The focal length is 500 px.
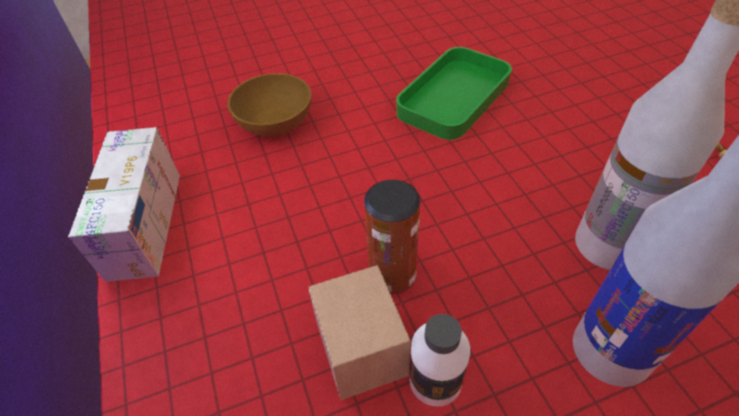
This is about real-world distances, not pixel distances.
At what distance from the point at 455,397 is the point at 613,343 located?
149 mm

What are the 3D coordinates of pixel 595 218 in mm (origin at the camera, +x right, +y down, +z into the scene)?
(242, 11, 536)

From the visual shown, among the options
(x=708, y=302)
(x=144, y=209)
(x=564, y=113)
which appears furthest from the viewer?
(x=564, y=113)

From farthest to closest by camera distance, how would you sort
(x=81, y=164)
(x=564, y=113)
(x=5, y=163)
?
(x=81, y=164) > (x=564, y=113) > (x=5, y=163)

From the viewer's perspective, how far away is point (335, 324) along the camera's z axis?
0.447m

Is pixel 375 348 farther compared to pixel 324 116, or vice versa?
pixel 324 116

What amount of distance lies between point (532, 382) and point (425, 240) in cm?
19.6

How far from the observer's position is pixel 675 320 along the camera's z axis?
1.248ft

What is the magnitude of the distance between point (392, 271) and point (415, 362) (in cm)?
11.0

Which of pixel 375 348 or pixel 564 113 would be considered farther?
pixel 564 113

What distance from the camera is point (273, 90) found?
770 mm

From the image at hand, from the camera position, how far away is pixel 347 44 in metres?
0.887

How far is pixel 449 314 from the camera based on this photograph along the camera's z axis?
53.7 centimetres

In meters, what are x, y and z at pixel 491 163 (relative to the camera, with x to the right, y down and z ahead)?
(0.167, -0.061, 0.682)

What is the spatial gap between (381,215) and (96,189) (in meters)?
0.331

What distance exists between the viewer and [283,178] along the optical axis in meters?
0.678

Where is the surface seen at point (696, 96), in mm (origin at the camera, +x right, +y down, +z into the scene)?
(264, -90, 404)

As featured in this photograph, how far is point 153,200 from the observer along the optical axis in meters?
0.591

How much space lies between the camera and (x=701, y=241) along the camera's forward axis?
33.1 centimetres

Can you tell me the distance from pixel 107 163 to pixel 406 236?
1.196 feet

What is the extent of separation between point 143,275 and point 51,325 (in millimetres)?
167

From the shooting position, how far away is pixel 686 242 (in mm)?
337

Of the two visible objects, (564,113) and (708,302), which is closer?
(708,302)
